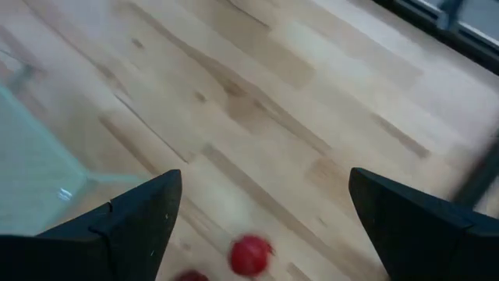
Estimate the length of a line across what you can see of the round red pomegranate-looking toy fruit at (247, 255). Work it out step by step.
Actual span ≈ 4.2 cm
Edges: (232, 250), (267, 261)
Apparent span = √((267 − 232)² + (261 − 250)²) = 37 px
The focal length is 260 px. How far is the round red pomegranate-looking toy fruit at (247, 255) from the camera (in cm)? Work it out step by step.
Depth = focal length × actual span / apparent span = 260 × 4.2 / 37 = 29.5 cm
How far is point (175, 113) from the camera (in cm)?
37.0
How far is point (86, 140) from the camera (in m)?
0.376
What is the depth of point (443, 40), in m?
0.345
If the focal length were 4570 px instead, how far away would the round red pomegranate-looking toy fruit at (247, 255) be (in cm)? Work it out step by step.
Depth = focal length × actual span / apparent span = 4570 × 4.2 / 37 = 518.8 cm
